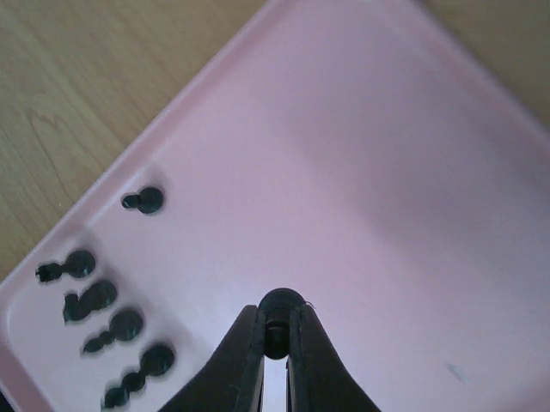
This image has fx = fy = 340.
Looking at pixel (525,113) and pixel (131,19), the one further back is pixel (131,19).
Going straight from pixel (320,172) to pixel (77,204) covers 5 in.
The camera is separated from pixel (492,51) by 6 in.
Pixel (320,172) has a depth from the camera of 7 in.
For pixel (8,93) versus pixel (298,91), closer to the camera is pixel (298,91).
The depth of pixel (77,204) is 7 in.
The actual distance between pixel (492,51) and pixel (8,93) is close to 11 in.
